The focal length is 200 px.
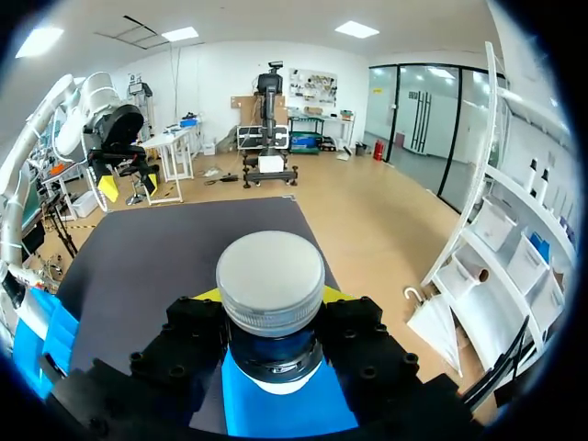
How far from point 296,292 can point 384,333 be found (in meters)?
0.04

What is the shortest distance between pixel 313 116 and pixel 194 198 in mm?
3023

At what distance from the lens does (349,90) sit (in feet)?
12.13

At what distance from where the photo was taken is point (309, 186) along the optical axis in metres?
2.51

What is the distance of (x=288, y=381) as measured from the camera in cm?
8.7

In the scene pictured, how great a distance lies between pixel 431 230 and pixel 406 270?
2.870ft

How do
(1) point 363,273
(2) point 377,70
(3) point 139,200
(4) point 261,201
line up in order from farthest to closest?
(2) point 377,70 > (3) point 139,200 > (1) point 363,273 > (4) point 261,201

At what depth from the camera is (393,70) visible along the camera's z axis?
2769mm

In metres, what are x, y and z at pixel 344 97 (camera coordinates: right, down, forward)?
(1.419, -2.748, 3.792)

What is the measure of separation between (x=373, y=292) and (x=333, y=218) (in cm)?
91.8

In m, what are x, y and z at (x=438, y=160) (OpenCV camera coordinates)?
(2.656, -0.940, 2.439)

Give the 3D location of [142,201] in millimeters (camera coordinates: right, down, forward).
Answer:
(-1793, -173, 2011)

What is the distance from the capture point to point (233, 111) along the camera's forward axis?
11.615ft

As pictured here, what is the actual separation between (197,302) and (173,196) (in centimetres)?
250.4

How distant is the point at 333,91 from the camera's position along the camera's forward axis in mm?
3678

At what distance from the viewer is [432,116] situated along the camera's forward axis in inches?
91.47

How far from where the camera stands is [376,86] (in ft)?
11.34

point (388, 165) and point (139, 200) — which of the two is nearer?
point (139, 200)

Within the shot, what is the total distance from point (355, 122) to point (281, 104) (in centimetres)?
201.9

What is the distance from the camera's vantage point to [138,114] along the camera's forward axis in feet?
0.76

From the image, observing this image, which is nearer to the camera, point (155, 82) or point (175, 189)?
point (175, 189)

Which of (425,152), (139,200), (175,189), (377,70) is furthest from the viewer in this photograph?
(377,70)

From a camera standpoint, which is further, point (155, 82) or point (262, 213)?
point (155, 82)
